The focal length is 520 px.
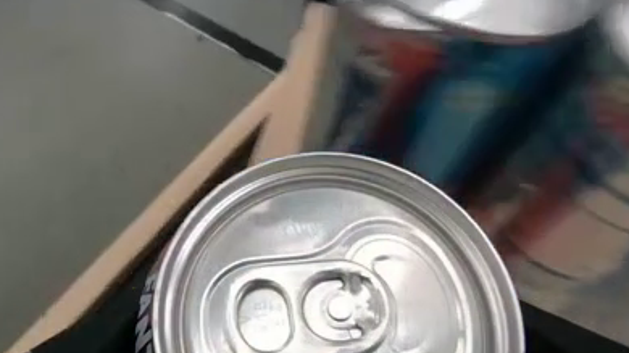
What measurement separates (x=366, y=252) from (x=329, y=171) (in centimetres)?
1.6

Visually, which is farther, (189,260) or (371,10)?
(371,10)

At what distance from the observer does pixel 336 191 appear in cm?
9.1

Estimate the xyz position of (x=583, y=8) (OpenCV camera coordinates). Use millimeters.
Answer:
(57, -35, 120)

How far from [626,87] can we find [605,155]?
1.5 centimetres

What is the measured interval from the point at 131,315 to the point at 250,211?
1.07 inches

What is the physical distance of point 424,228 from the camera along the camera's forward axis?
0.089m

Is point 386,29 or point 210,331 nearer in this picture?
point 210,331

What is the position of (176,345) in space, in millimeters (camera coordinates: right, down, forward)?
(-21, 25, 74)

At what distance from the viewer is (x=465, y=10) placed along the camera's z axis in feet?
0.372

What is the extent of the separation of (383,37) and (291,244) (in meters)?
0.054

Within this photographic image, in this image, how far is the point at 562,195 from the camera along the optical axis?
0.423 ft

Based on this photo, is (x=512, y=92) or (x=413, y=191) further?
(x=512, y=92)

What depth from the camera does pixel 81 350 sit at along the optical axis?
0.234 ft

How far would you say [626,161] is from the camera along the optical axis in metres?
0.117

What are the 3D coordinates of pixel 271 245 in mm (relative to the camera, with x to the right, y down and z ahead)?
(-7, 11, 84)

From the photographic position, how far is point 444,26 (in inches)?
4.40

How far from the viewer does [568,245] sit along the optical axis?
135 mm

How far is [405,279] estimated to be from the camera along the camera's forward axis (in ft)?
0.274
